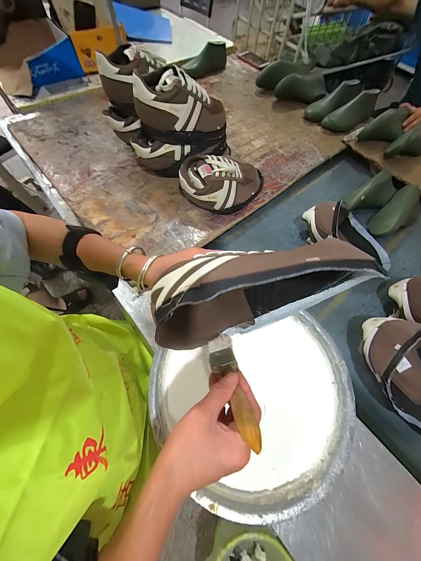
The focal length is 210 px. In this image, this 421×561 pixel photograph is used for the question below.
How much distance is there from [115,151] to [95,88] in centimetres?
45.0

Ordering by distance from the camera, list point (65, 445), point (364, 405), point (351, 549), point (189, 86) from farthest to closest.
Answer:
point (189, 86) → point (364, 405) → point (351, 549) → point (65, 445)

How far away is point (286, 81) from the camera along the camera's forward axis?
31.56 inches

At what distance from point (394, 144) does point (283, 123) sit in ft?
1.250

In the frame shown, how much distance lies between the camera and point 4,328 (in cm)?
12.1

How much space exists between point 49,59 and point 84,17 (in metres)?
0.227

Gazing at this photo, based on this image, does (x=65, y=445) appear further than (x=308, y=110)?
No

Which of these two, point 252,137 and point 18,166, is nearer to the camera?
point 252,137

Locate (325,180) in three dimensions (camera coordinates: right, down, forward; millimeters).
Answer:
(412, -360, 756)

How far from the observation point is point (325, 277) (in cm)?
24.8

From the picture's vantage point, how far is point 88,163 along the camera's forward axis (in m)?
0.674

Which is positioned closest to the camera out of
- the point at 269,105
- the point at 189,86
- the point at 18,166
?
the point at 189,86

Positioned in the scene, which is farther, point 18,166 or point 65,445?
point 18,166

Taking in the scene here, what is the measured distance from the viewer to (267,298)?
0.302m

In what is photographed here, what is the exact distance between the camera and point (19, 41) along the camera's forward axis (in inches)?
37.29

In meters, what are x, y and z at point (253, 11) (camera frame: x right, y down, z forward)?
(0.226, -1.404, 1.100)

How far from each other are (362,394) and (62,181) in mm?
968

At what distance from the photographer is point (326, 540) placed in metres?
0.329

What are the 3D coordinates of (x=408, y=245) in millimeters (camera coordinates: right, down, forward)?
(623, -111, 661)

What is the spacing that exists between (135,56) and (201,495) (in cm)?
93.7

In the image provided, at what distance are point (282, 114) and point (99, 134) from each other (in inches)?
27.90

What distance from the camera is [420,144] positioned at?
686 millimetres

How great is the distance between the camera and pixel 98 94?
2.786ft
